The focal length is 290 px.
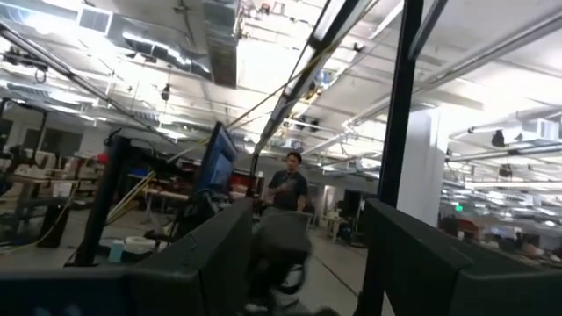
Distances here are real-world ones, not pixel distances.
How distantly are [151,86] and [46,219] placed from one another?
2.639m

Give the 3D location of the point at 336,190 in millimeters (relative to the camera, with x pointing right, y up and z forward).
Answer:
(1032, -587, 5528)

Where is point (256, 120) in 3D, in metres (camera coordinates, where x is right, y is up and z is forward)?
(-0.458, 0.685, 4.888)

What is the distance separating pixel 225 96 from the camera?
4853 millimetres

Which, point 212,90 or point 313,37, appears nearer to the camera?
point 313,37

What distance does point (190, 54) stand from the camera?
357.7cm

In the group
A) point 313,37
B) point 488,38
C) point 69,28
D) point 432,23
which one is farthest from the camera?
point 69,28

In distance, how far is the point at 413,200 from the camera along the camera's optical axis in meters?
3.810

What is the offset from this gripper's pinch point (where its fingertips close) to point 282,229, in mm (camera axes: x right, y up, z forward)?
(-12, -59, 213)

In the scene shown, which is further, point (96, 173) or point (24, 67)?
point (96, 173)

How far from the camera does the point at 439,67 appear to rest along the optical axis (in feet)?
10.172

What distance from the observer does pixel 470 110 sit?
3799mm

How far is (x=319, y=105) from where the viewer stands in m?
5.142

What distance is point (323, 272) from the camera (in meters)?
4.554

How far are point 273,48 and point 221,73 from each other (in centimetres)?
81.4

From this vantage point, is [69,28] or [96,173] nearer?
[69,28]

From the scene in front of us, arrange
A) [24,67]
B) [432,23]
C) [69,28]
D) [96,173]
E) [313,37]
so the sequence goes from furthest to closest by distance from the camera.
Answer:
[96,173] → [24,67] → [69,28] → [313,37] → [432,23]

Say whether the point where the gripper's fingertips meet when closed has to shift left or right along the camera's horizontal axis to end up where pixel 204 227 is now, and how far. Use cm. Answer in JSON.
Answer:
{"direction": "left", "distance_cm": 3.2}

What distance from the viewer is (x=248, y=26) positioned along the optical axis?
9.965ft

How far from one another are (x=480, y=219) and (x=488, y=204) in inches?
11.86

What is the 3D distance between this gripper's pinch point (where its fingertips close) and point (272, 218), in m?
0.235

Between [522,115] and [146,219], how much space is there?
638.2cm

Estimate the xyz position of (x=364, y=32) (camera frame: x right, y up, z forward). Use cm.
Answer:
(86.1, 135.4, 300.0)

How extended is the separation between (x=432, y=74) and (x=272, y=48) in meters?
1.846

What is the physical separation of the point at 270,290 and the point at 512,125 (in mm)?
4808

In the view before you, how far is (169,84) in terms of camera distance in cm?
500.1

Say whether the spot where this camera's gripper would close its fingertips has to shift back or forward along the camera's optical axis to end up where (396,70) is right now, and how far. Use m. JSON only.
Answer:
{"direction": "forward", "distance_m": 0.518}
